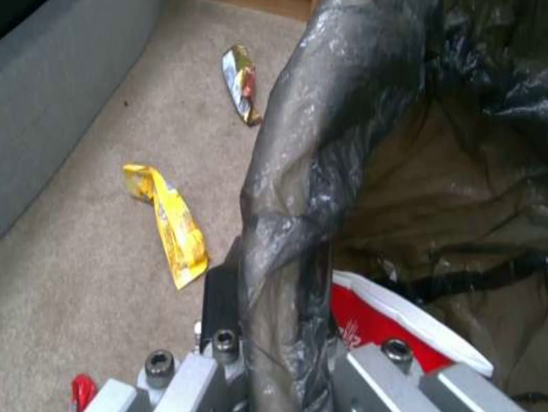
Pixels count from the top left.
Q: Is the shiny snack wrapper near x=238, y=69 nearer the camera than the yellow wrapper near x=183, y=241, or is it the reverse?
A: yellow wrapper
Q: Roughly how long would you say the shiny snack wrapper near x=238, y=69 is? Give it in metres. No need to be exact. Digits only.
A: 0.17
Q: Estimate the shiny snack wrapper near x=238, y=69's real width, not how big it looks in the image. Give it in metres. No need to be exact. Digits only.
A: 0.06
